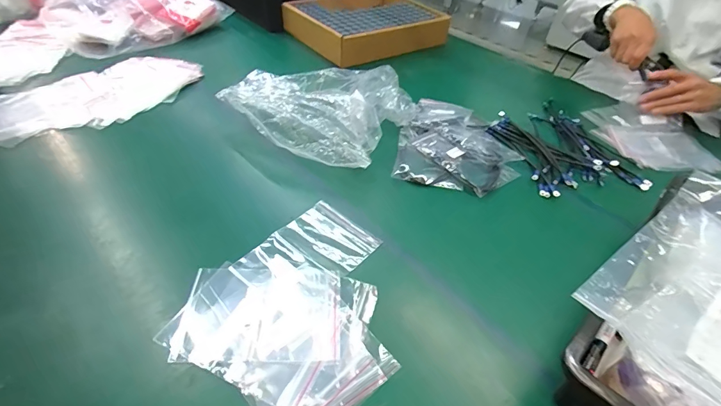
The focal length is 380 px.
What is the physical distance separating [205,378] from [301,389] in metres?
0.097

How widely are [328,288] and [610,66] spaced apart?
3.288ft

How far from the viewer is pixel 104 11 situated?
39.87 inches

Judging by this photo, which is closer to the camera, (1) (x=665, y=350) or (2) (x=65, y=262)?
(1) (x=665, y=350)

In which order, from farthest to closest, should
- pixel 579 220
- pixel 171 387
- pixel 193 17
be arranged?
pixel 193 17, pixel 579 220, pixel 171 387

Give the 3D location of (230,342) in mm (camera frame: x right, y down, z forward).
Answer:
(-138, 149, 402)

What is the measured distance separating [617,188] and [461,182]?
0.273m

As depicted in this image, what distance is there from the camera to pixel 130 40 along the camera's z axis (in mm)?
911

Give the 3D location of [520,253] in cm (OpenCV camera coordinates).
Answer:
(23.2, 7.4, 54.7)

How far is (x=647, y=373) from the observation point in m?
0.315

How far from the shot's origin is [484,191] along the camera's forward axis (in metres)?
0.626

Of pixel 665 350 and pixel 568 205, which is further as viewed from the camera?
pixel 568 205

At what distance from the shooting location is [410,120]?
2.427ft

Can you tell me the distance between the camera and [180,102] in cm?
77.6

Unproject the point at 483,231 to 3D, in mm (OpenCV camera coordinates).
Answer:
(186, 43, 572)

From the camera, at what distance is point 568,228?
22.71 inches

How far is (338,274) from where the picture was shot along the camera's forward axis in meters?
0.485

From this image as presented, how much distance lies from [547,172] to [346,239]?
1.292 feet

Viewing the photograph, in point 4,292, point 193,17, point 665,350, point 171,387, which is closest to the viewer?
point 665,350

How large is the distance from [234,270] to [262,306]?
0.223 ft

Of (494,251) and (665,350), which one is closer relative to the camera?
(665,350)

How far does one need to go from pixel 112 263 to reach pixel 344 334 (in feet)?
1.008

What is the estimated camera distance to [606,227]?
1.903ft
